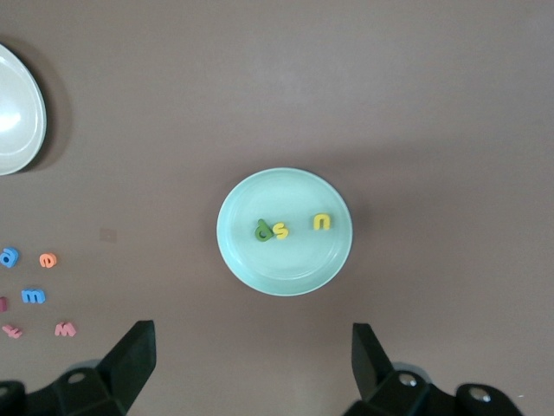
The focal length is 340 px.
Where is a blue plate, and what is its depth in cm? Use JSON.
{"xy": [293, 264], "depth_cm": 52.5}
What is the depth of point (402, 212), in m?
0.495
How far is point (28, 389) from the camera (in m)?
0.652
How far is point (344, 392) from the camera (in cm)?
58.1
